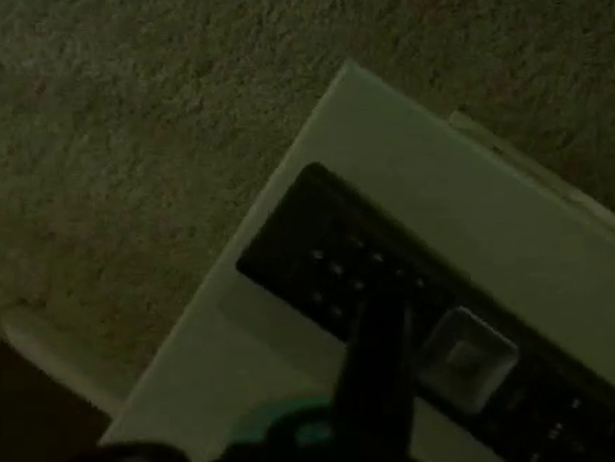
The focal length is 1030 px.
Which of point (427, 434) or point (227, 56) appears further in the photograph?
point (227, 56)

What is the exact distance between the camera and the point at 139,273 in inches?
48.34

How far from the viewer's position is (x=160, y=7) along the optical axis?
3.902ft

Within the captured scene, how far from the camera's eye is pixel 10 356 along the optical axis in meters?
1.177

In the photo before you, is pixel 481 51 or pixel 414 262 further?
pixel 481 51

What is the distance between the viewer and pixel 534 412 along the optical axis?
378 millimetres

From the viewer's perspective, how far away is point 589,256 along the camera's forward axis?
39.4cm

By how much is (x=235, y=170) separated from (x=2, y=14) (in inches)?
12.32

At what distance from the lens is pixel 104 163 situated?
1.223m

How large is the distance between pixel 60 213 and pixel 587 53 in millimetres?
623

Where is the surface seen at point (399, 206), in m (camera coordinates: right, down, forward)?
(0.037, -0.010, 0.407)

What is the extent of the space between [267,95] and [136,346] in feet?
1.070

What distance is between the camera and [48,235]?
1246 mm

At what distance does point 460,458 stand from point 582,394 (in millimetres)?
59

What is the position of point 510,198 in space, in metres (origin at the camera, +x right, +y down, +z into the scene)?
(0.080, -0.013, 0.399)

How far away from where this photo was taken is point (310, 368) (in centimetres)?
41.9

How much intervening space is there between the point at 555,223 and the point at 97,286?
909 mm

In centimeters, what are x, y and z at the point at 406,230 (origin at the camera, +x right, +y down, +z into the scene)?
(3.9, 0.0, 40.7)

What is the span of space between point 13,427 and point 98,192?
288mm

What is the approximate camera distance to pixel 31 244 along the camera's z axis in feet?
4.103

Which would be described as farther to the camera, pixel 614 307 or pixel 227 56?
pixel 227 56
